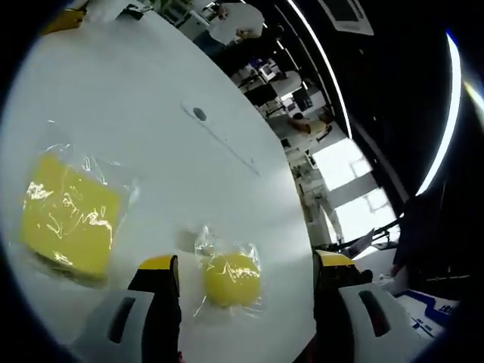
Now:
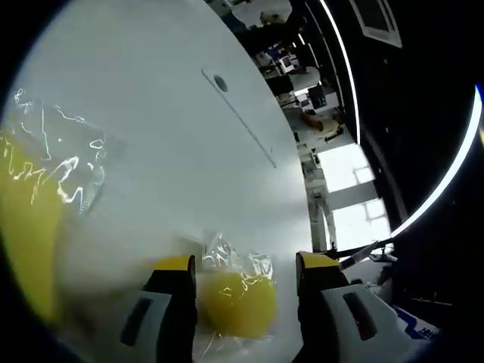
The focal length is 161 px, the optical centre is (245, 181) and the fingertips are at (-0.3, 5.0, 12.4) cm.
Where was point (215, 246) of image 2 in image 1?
[204, 237]
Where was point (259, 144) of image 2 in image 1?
[242, 158]
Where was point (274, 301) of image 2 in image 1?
[260, 279]
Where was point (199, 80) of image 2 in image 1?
[180, 115]
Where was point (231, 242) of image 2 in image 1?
[217, 232]
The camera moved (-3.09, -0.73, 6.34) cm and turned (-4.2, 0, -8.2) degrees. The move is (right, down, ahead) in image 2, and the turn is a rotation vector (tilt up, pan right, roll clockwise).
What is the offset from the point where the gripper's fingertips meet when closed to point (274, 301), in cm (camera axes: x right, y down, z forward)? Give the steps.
In image 1: (260, 279)
Lens distortion: too large to triangulate
Depth ≈ 14.3 cm
Right of the camera ≈ 3.4 cm
Down from the camera ≈ 13.7 cm
Offset = (right, down, depth) − fingertips = (3.4, 13.7, 14.3) − (-0.3, 5.0, 12.4) = (3.7, 8.7, 1.9) cm
Between the fingers? no
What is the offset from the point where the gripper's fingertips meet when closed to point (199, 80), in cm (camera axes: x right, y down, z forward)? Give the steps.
In image 1: (180, 115)
Lens distortion: too large to triangulate
Depth ≈ 19.9 cm
Right of the camera ≈ -6.9 cm
Down from the camera ≈ -15.2 cm
Offset = (right, down, depth) − fingertips = (-6.9, -15.2, 19.9) − (-0.3, 5.0, 12.4) = (-6.6, -20.2, 7.5) cm
Between the fingers? no
